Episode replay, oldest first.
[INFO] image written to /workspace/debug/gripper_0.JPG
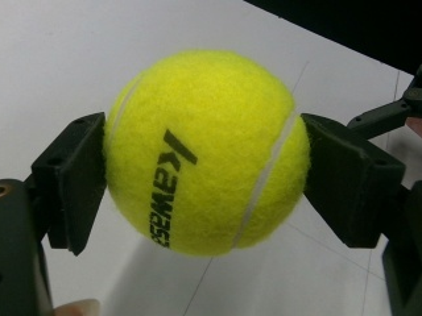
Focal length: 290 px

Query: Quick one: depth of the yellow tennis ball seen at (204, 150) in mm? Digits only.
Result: 76
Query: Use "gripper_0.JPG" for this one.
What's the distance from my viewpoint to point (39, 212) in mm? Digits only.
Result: 70
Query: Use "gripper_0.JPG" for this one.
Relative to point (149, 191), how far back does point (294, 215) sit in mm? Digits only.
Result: 120
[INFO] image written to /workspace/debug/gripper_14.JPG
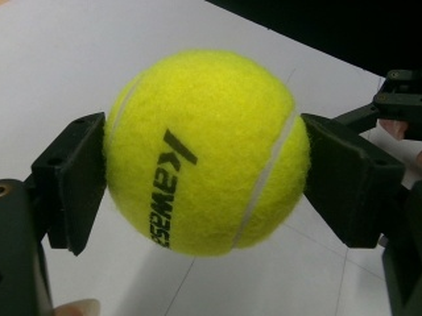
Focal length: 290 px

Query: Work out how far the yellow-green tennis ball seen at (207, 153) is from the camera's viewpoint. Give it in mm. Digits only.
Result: 77
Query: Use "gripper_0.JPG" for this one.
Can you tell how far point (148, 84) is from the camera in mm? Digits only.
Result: 82
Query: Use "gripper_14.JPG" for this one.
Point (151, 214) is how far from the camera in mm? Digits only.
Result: 87
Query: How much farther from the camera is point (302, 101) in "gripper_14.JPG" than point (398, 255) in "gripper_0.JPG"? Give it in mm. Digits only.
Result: 224
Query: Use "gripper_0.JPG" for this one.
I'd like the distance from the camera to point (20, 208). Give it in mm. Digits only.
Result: 62
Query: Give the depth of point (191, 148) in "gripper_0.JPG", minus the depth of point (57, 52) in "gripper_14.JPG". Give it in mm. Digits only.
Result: -185
